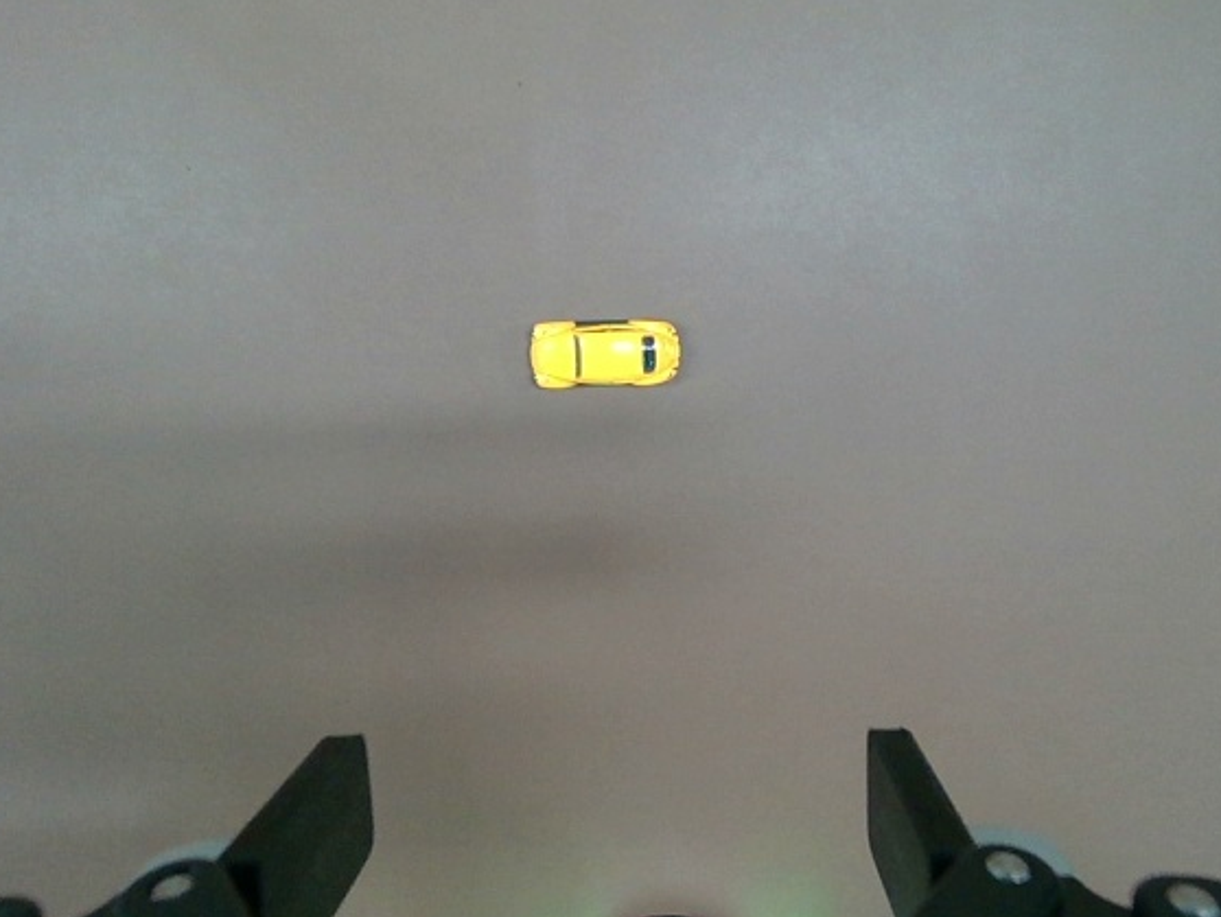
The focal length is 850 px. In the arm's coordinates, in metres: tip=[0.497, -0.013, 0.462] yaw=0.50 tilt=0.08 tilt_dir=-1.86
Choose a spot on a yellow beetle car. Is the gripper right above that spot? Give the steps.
Yellow beetle car: pixel (572, 351)
Going straight down, the gripper lands at: (692, 408)
Gap right in the image: about -0.080 m
Gap up in the image: about 0.046 m
Image right, in the arm's axes = (cos(yaw), sin(yaw)) = (cos(0.50), sin(0.50)) = (0.878, 0.479)
Image up, in the arm's axes = (-sin(yaw), cos(yaw)) = (-0.479, 0.878)
Move = gap right * image right + gap up * image up = -0.080 * (0.878, 0.479) + 0.046 * (-0.479, 0.878) = (-0.092, 0.002) m
Target = tip + move = (0.497, -0.013) + (-0.092, 0.002) = (0.405, -0.011) m
Distance to move = sqrt((-0.092)^2 + 0.002^2) = 0.092 m
Lined up (within 0.02 m)? 0.092 >= 0.02, so no
